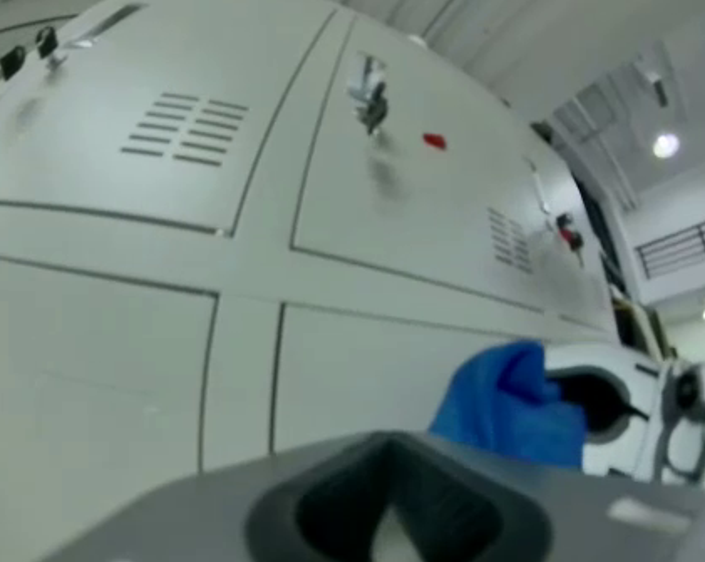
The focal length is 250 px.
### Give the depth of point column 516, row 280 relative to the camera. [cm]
21.3 centimeters

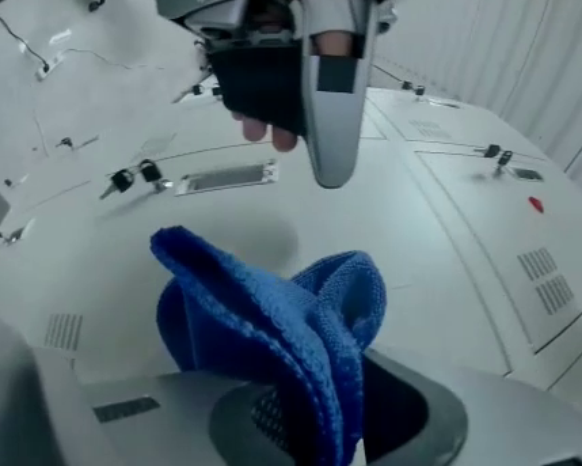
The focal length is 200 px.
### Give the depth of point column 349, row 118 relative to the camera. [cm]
9.3 centimeters

